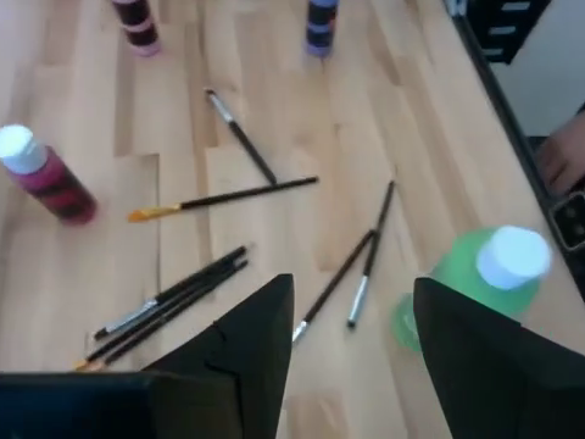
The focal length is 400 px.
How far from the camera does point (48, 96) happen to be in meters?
0.419

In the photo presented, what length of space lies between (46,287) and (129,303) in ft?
0.226

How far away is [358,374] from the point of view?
30.3 cm

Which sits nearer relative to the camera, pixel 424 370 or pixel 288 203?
pixel 424 370

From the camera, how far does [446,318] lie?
0.082m

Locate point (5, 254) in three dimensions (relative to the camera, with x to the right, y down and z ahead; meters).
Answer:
(-0.238, 0.029, 0.343)

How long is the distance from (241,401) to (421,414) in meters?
0.280

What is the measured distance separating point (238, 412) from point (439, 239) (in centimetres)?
32.9

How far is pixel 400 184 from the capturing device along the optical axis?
0.381 meters

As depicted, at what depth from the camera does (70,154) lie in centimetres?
38.8

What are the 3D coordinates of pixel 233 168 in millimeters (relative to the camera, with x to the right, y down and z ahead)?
(-56, -48, 385)

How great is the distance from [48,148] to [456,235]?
341 millimetres

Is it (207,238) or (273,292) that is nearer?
(273,292)

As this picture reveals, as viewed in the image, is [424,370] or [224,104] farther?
[224,104]

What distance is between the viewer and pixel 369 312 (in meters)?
0.325

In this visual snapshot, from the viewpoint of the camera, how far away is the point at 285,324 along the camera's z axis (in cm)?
9.2

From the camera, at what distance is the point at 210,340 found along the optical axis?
69 millimetres
